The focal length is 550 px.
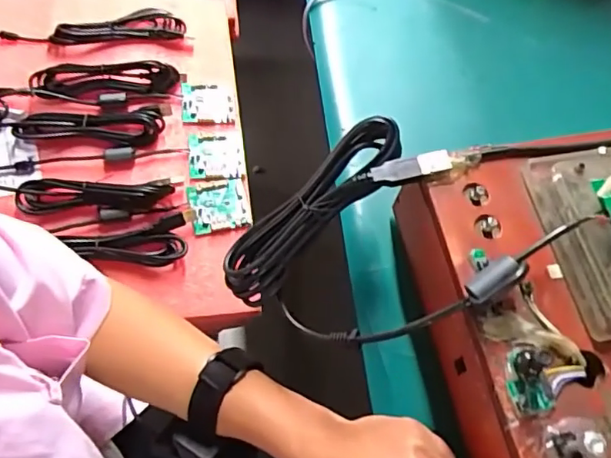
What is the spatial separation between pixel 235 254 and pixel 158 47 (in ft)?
1.396

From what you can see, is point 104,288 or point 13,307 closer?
point 13,307

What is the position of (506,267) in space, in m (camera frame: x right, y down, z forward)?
(0.106, 0.020, 0.288)

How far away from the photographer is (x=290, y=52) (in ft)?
4.440

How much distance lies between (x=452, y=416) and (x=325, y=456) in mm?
94

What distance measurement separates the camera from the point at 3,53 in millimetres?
629

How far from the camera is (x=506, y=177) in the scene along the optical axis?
13.43 inches

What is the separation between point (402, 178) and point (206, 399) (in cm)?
18.9

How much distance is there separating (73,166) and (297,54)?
0.876 m

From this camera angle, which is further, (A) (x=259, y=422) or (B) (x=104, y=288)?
(B) (x=104, y=288)

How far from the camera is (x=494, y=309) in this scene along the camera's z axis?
295 mm

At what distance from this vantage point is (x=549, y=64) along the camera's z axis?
19.68 inches

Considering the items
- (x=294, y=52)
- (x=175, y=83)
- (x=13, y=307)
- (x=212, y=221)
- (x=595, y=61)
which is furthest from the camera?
(x=294, y=52)

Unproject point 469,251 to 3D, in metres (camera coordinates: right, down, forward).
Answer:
(0.095, 0.013, 0.315)

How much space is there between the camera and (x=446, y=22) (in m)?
0.505

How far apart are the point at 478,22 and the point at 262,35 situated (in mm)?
951

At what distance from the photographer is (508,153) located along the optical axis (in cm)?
34.5

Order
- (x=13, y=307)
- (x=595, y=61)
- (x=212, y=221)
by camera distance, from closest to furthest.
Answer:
(x=13, y=307) < (x=595, y=61) < (x=212, y=221)

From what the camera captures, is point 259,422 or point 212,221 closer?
point 259,422

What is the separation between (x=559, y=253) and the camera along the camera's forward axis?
0.312 meters

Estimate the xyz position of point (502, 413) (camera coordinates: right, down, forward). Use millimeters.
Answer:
(101, 95, 281)

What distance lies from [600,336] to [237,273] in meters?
0.208

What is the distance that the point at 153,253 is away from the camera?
0.543 metres
